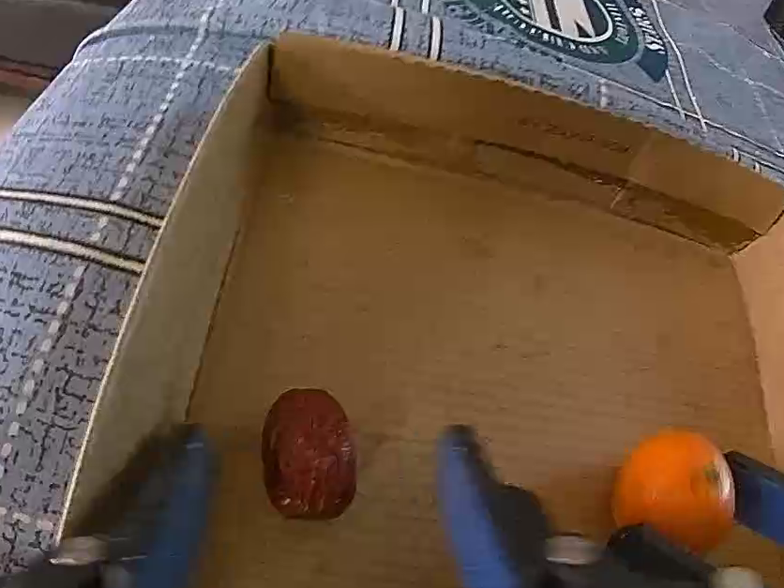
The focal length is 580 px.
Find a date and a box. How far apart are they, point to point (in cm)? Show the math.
Date: pixel (310, 466), depth ~ 11.7 cm
Box: pixel (517, 295), depth ~ 16.5 cm
Offset in the image plane ~ 6.9 cm
Depth offset = 16.5 - 11.7 = 4.8 cm
Total distance = sqrt(offset in the image plane**2 + depth offset**2) = sqrt(6.9**2 + 4.8**2) = 8.4 cm
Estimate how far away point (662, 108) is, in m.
0.24
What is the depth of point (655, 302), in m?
0.17
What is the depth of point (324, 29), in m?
0.21
